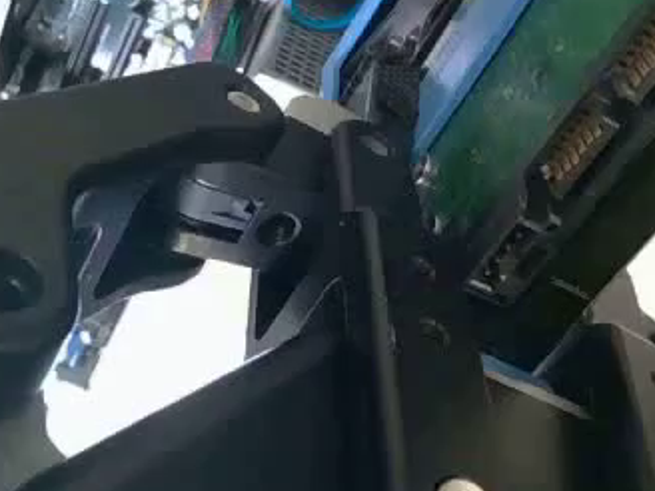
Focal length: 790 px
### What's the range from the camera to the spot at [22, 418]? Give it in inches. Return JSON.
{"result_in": 2.8}

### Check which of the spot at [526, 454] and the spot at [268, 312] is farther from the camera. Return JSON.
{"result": "spot at [268, 312]"}

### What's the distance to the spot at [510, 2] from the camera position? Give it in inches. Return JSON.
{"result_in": 4.7}

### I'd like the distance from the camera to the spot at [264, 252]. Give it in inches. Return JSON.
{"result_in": 4.3}

